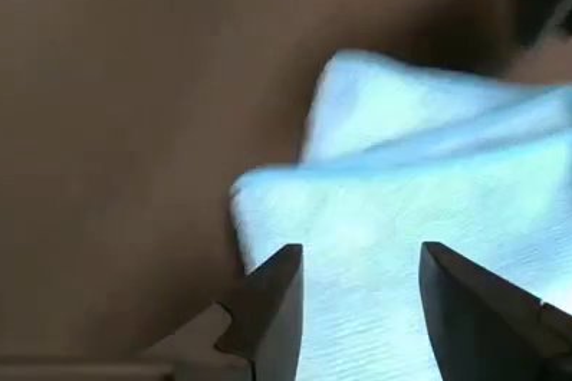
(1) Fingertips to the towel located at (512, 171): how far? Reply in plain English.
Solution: About 13.2 centimetres from the towel.
